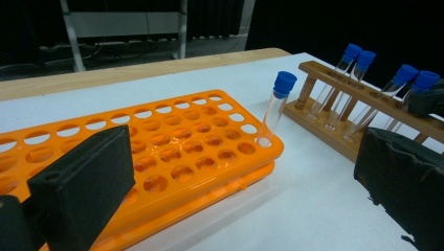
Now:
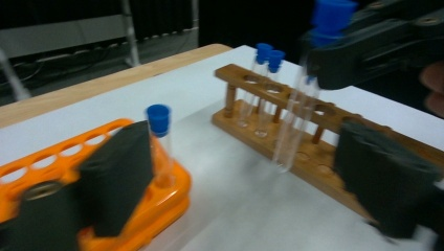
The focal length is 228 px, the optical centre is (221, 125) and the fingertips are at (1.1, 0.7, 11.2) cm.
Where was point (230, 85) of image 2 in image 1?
[310, 78]
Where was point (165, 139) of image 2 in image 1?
[282, 102]
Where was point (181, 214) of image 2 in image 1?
[264, 177]
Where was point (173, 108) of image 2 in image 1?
[246, 93]
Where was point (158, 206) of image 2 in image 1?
[257, 160]
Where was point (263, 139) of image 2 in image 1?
[332, 132]
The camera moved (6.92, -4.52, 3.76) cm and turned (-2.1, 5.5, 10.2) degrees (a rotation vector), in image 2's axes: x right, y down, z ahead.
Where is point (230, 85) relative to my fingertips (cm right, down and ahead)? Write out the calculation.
In image 1: (310, 78)
Lens distortion: small
With the camera's turn undone = (310, 78) rotated by (2.1, -5.5, -10.2) degrees = (276, 58)
Disparity in x = 276 - 230 = 46 px
Pixels from centre = 276 - 221 = 55 px
Depth = (focal length × move right - pixels from centre × move ahead) / disparity = (228 × 6.92 - 55 × 3.76) / 46 = (1577.76 - 206.8) / 46 = 1370.96 / 46 = 29.8 cm
Right of the camera = (x - centre x) × depth / focal length = (230 - 221) × 29.8 / 228 = 1.2 cm
Down from the camera = (y - centre y) × depth / focal length = (85 - 125) × 29.8 / 228 = -5.2 cm
Offset = (right, down, depth) - fingertips = (1.2, -5.2, 29.8) - (1.1, 0.7, 11.2) = (0.1, -5.9, 18.6) cm
Would the fingertips close on that exact spot? no
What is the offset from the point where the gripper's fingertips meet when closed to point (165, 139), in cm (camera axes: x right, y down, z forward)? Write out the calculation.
In image 1: (282, 102)
Lens distortion: small
With the camera's turn undone = (282, 102) rotated by (2.1, -5.5, -10.2) degrees = (254, 86)
Disparity in x = 254 - 165 = 89 px
Pixels from centre = 254 - 221 = 33 px
Depth = (focal length × move right - pixels from centre × move ahead) / disparity = (228 × 6.92 - 33 × 3.76) / 89 = (1577.76 - 124.08) / 89 = 1453.68 / 89 = 16.3 cm
Right of the camera = (x - centre x) × depth / focal length = (165 - 221) × 16.3 / 228 = -4.0 cm
Down from the camera = (y - centre y) × depth / focal length = (139 - 125) × 16.3 / 228 = 1.0 cm
Offset = (right, down, depth) - fingertips = (-4.0, 1.0, 16.3) - (1.1, 0.7, 11.2) = (-5.1, 0.3, 5.1) cm
Would the fingertips close on that exact spot? no
